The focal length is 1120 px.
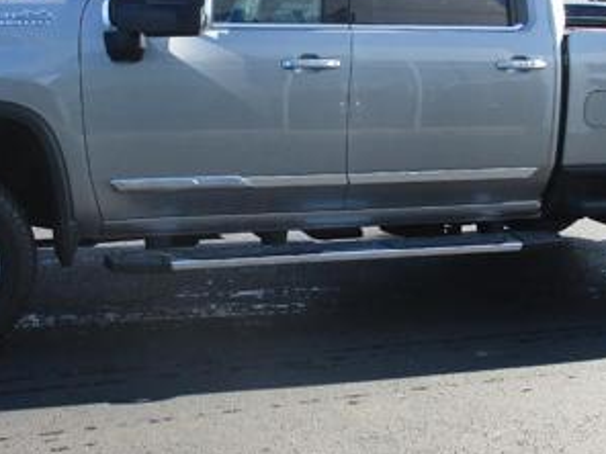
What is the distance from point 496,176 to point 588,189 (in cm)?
56

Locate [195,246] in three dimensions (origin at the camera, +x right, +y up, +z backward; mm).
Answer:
(-526, -94, -5493)

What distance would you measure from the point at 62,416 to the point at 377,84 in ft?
6.87

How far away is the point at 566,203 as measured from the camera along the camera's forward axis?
5890mm

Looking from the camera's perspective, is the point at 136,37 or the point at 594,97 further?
the point at 594,97

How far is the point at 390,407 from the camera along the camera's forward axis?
15.6 feet

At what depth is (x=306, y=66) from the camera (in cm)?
515

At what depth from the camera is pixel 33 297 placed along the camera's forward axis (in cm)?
604

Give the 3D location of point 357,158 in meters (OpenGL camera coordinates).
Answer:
(0.26, 0.33, -5.37)

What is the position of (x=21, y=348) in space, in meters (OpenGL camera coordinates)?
(-1.31, -0.57, -5.25)

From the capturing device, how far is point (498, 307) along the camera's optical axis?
626 centimetres

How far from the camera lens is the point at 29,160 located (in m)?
5.17

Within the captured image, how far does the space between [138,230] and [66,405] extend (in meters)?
0.93

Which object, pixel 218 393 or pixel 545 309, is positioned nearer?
pixel 218 393

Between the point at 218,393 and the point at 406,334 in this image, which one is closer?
the point at 218,393

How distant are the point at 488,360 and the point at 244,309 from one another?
1.36 m

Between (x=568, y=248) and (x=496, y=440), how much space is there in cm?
345

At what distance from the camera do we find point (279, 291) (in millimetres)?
6386

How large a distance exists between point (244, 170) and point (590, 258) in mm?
3146

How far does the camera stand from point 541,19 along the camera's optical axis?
18.7 ft

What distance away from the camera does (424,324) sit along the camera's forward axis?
591cm
